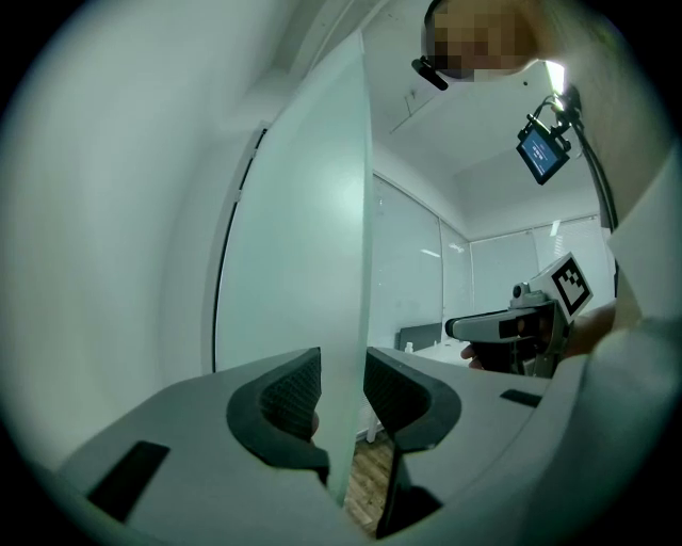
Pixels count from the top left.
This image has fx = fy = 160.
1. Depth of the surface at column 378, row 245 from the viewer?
121.1 centimeters
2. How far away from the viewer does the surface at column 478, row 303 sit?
205.3 centimeters
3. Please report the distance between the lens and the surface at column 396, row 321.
124.2 centimeters
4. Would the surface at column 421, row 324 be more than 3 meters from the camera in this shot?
nope
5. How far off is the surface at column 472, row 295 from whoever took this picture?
216.6 centimeters
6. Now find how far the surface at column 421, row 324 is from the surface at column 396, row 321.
36.5 centimeters
